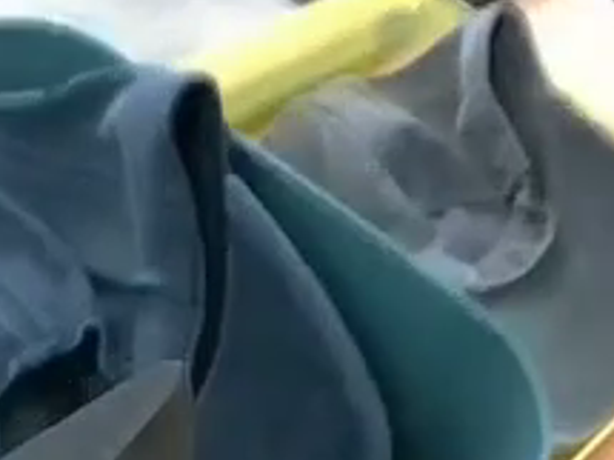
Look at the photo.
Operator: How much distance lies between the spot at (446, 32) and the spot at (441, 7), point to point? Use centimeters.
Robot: Looks like 1.6 centimeters.
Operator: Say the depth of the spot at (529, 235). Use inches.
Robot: Estimated at 17.6 inches.
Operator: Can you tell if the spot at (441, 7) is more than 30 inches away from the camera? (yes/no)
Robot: No.
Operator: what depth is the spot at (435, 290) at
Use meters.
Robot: Somewhere near 0.302 meters.
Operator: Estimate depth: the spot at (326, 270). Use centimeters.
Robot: The depth is 33.2 centimeters.
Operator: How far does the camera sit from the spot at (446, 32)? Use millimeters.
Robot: Close to 517 millimeters.
